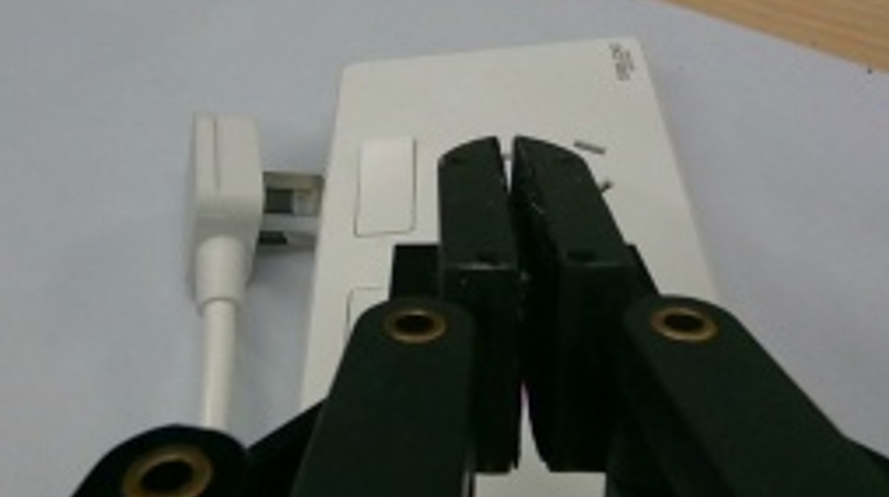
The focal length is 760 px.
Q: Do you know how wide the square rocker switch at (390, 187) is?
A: 14 millimeters
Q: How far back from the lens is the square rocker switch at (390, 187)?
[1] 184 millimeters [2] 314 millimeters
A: [1]
